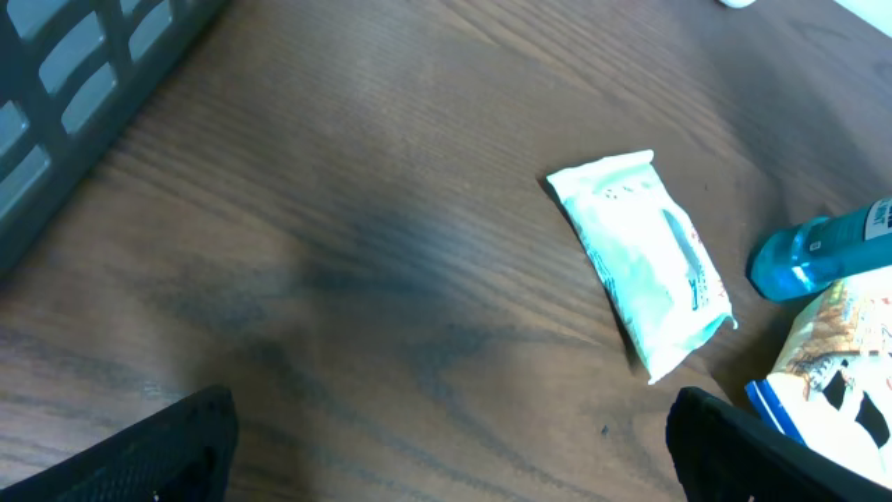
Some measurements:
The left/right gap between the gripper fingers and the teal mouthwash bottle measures 23.7 cm right.
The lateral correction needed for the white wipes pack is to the right.
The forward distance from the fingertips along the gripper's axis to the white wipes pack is 14.5 cm.
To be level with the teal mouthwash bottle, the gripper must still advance 18.0 cm.
